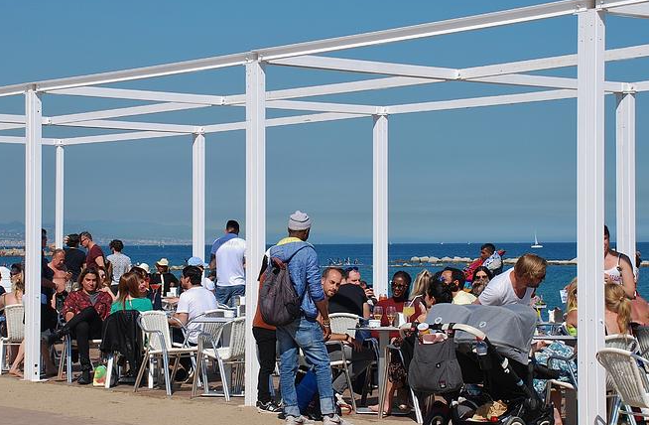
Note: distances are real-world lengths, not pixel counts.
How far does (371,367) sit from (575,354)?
2.29 m

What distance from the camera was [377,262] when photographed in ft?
47.8

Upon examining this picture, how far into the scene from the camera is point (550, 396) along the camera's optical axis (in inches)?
310

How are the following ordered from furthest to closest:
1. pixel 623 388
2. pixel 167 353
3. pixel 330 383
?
pixel 167 353 > pixel 330 383 > pixel 623 388

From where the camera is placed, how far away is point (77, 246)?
1645 cm

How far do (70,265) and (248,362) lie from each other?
20.9ft

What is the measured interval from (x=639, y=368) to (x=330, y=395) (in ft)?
8.00

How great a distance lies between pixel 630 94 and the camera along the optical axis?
12580mm

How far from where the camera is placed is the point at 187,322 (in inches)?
438

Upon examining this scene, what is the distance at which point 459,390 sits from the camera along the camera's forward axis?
749cm

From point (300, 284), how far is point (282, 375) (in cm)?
73

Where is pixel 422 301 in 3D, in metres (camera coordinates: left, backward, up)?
(-0.74, -9.11, -0.67)

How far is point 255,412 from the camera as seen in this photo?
936 centimetres

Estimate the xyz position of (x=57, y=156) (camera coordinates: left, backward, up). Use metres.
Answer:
(4.11, -18.72, 0.86)

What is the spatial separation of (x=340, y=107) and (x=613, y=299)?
242 inches

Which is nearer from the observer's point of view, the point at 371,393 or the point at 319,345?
the point at 319,345

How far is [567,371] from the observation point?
323 inches

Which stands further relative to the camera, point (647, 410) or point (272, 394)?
point (272, 394)

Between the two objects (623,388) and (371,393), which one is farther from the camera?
(371,393)

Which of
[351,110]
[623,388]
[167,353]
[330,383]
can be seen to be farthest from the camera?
[351,110]

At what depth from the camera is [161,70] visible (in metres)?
10.6

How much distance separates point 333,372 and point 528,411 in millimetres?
2753

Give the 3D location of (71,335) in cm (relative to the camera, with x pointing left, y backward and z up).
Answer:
(242, -1164, -117)
